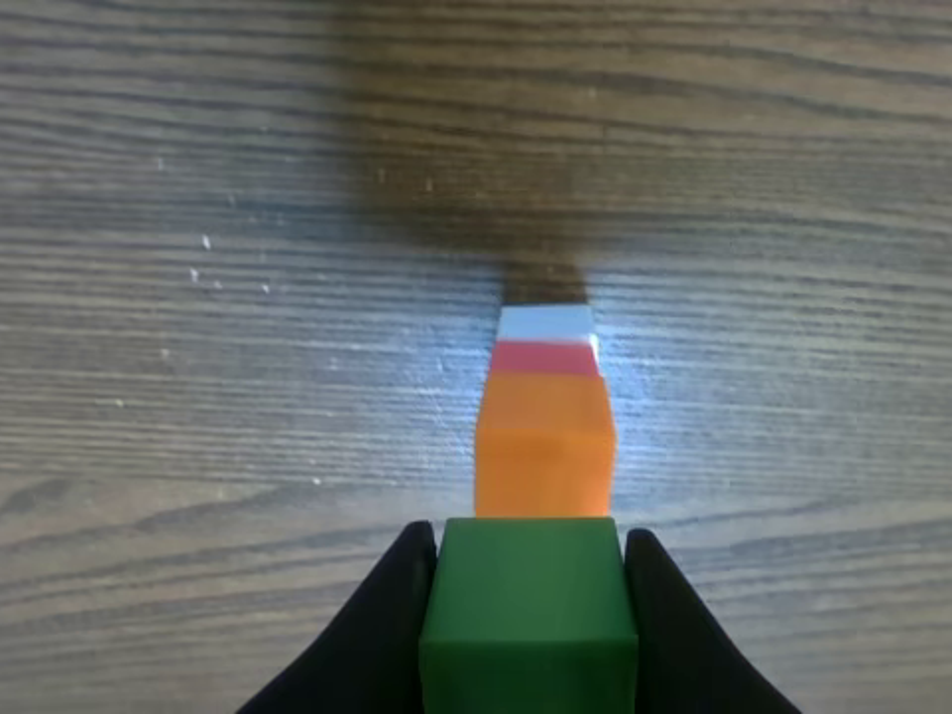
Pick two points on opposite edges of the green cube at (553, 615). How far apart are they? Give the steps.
True size ~ 2.4 cm
Opposite edges: (427, 615), (631, 615)
Apparent size = 631 - 427 = 204 px
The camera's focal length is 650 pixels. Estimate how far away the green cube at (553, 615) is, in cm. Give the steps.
Distance = focal length * true size / apparent size = 650 * 2.4 / 204 = 7.6 cm
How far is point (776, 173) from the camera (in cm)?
17.4
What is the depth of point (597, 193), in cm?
17.6
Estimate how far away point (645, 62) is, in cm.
16.4
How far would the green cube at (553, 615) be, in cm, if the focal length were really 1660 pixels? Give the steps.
Distance = focal length * true size / apparent size = 1660 * 2.4 / 204 = 19.5 cm
